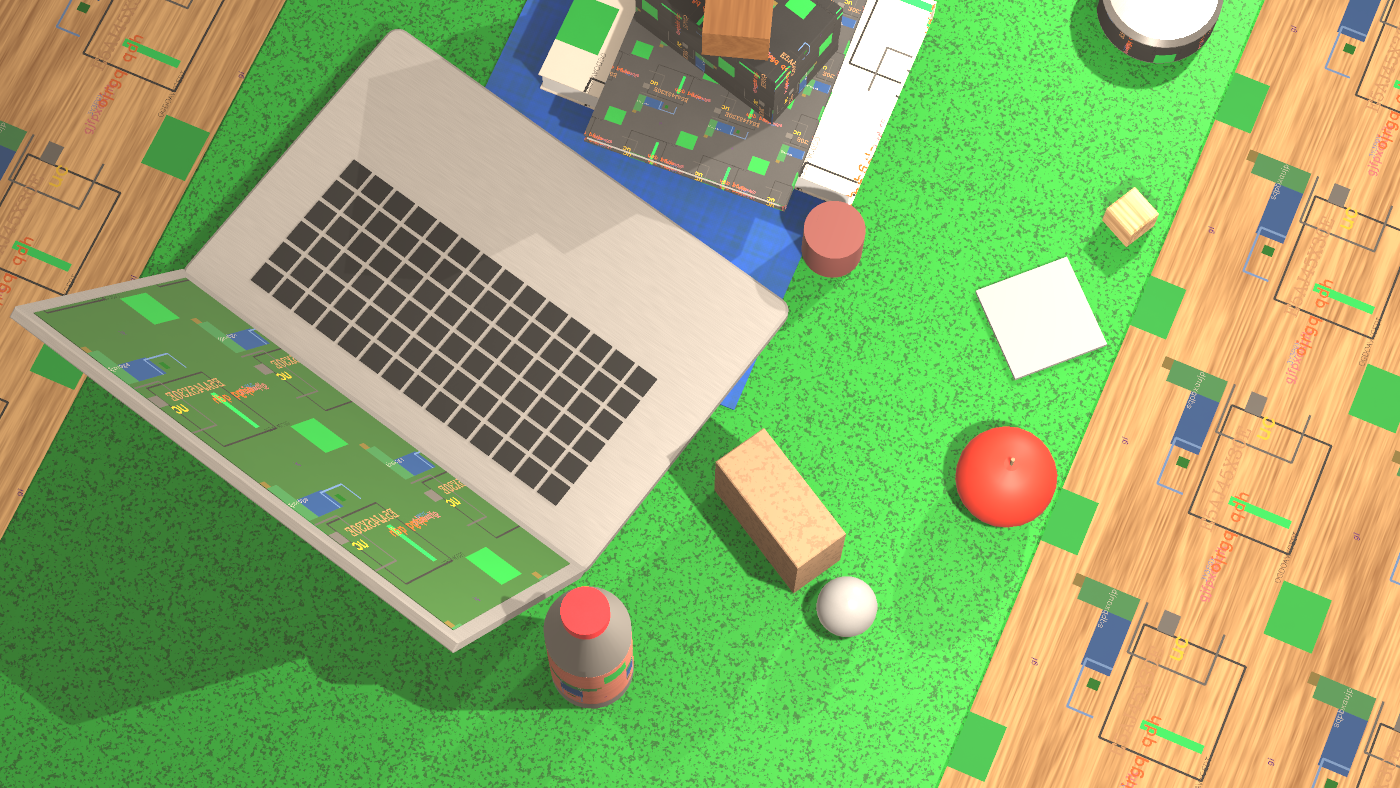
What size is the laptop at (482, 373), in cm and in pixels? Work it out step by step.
Physical size ≈ 34.7 cm
Edges: (247, 195), (645, 496)
Size in the image = √((645 − 247)² + (496 − 195)²) = 499 px
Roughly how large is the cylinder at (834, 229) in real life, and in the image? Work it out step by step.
Physical size ≈ 5.2 cm
Edges: (827, 276), (839, 201)
Size in the image = √((839 − 827)² + (276 − 201)²) = 76 px
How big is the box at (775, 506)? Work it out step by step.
Physical size ≈ 10.0 cm
Edges: (732, 450), (825, 570)
Size in the image = √((825 − 732)² + (570 − 450)²) = 152 px
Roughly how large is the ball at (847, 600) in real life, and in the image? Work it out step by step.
Physical size ≈ 3.9 cm
Edges: (847, 576), (847, 636)
Size in the image = 636 − 576 = 60 px
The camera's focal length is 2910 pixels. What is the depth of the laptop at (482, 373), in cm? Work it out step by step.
Distance = focal length × physical size ÷ size in the image = 2910 × 34.7 ÷ 499 = 202.4 cm
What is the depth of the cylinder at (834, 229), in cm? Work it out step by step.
Distance = focal length × physical size ÷ size in the image = 2910 × 5.2 ÷ 76 = 199.1 cm
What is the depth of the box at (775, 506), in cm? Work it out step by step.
Distance = focal length × physical size ÷ size in the image = 2910 × 10.0 ÷ 152 = 191.4 cm
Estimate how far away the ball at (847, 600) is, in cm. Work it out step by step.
Distance = focal length × physical size ÷ size in the image = 2910 × 3.9 ÷ 60 = 189.2 cm
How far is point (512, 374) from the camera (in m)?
1.958
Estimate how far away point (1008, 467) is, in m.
1.890
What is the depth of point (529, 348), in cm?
196.3
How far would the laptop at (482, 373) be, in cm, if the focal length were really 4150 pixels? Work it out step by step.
Distance = focal length × physical size ÷ size in the image = 4150 × 34.7 ÷ 499 = 288.6 cm
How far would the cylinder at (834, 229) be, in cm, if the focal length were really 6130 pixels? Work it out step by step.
Distance = focal length × physical size ÷ size in the image = 6130 × 5.2 ÷ 76 = 419.4 cm
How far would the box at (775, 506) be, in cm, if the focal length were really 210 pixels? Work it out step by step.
Distance = focal length × physical size ÷ size in the image = 210 × 10.0 ÷ 152 = 13.8 cm
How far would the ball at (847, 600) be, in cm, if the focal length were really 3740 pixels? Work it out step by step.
Distance = focal length × physical size ÷ size in the image = 3740 × 3.9 ÷ 60 = 243.1 cm
